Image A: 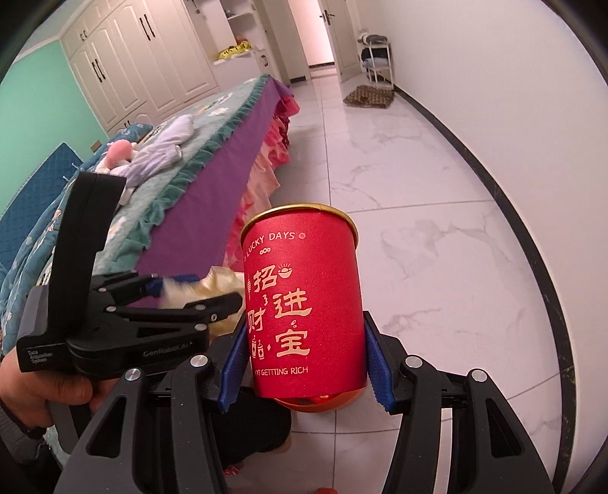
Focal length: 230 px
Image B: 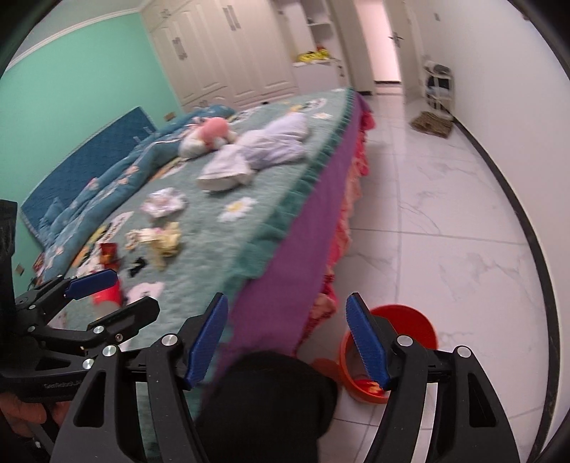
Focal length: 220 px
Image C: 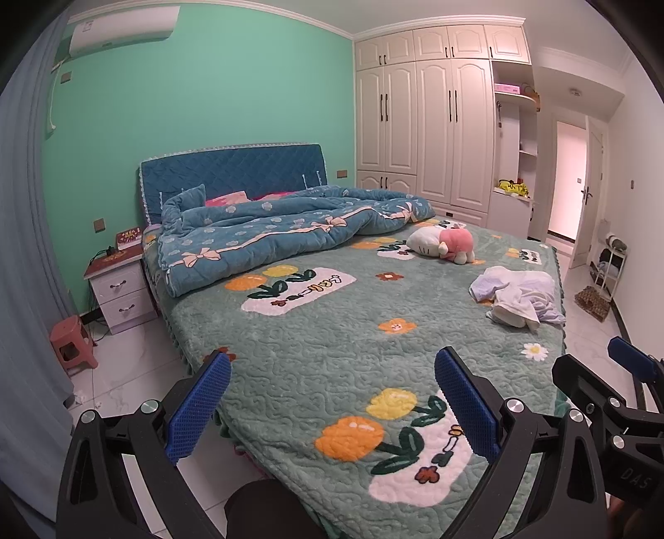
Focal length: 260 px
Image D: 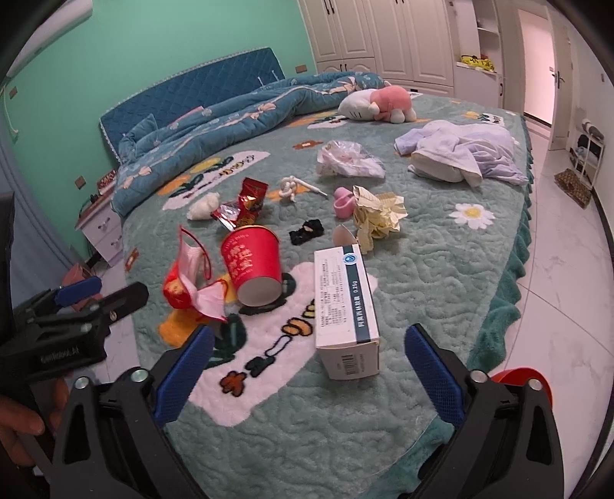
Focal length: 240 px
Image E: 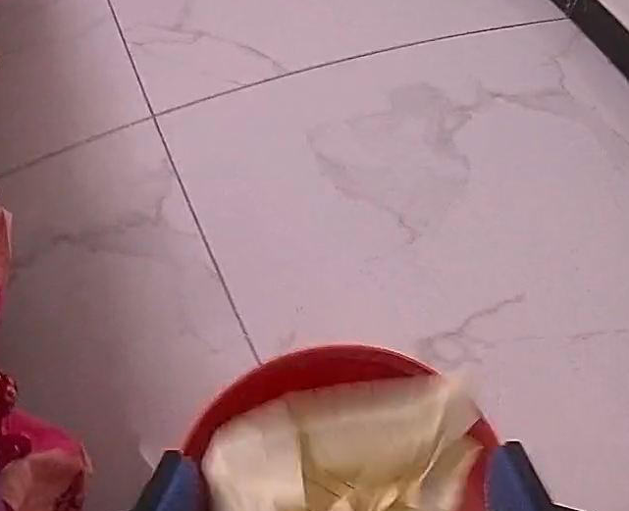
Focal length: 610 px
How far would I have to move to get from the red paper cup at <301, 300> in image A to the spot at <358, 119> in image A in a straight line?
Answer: Around 70.5 inches, point to point.
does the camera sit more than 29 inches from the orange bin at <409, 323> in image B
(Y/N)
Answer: N
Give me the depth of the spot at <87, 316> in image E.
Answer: The depth is 26.7 inches.
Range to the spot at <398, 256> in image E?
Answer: Its depth is about 29.1 inches.
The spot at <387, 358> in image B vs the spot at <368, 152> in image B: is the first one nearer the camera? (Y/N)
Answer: Y
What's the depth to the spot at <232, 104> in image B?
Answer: It's 85.0 inches away.
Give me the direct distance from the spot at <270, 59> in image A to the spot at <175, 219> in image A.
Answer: About 99.0 inches apart.
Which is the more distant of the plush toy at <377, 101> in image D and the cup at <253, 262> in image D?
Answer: I think the plush toy.
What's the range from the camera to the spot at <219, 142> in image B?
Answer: The camera is 30.4 inches from the spot at <219, 142> in image B.
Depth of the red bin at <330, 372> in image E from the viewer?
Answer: Estimated at 15.0 inches.
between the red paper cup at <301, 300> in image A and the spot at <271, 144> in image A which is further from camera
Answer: The spot at <271, 144> in image A, I'd say.
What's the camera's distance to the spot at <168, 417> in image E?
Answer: 24.6 inches or so.
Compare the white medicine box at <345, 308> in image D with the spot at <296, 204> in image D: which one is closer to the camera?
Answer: That would be the white medicine box at <345, 308> in image D.
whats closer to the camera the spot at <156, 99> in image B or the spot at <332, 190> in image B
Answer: That would be the spot at <332, 190> in image B.
